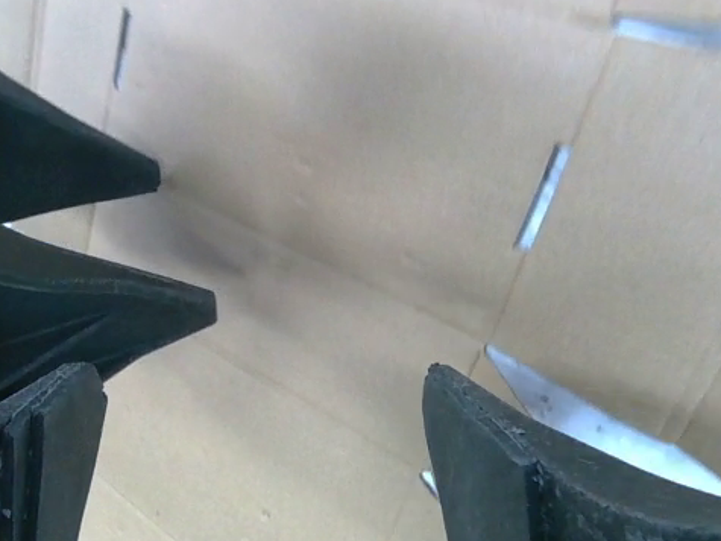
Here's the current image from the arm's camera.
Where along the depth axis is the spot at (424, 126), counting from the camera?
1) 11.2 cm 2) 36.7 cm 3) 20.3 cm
3)

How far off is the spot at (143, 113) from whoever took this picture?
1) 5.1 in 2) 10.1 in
2)

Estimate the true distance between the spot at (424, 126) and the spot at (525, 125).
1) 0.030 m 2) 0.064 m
1)

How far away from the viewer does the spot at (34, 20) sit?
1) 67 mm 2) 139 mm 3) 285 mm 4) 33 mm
3)

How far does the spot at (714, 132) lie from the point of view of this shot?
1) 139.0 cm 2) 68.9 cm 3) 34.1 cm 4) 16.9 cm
4)

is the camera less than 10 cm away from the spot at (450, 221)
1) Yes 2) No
2)

